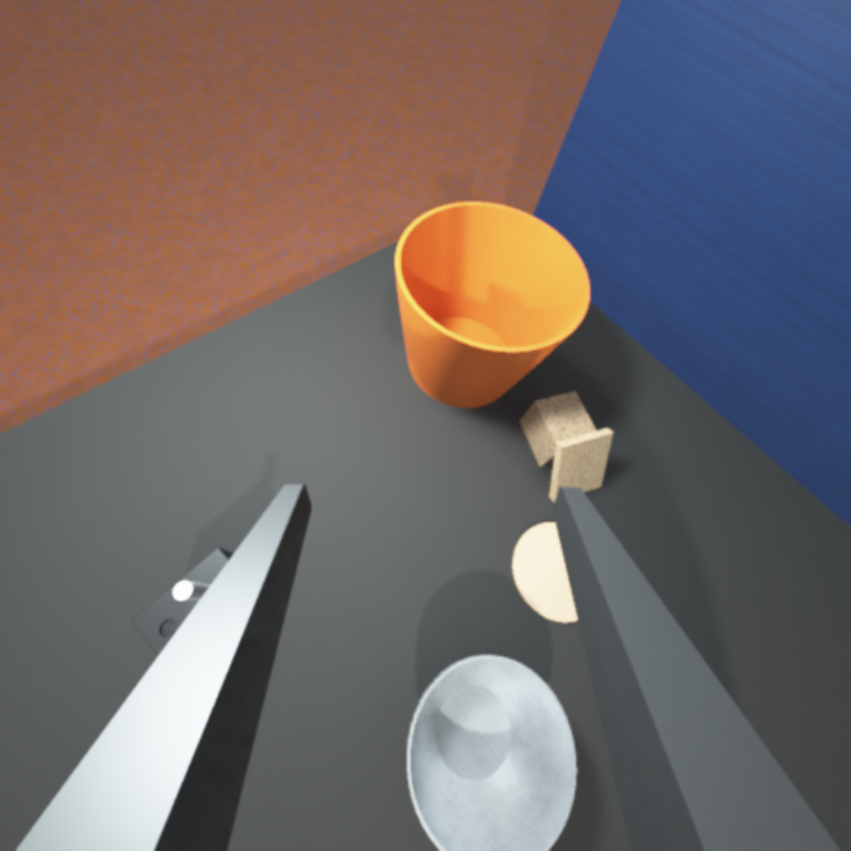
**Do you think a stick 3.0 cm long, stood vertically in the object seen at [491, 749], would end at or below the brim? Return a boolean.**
true

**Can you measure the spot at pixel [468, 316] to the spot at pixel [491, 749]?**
43.9 cm

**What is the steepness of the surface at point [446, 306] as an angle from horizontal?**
80 degrees

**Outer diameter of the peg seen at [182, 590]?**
1.1 cm

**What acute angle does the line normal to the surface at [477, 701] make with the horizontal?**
90 degrees

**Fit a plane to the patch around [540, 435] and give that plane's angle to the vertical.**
0 degrees

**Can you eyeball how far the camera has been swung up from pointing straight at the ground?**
26 degrees

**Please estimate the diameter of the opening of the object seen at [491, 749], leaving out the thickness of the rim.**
11.5 cm

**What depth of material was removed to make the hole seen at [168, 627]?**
0.3 cm

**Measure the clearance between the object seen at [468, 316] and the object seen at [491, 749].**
22.6 cm

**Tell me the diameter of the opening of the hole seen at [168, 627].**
1.1 cm

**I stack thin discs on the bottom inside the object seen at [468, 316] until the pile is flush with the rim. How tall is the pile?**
13.8 cm

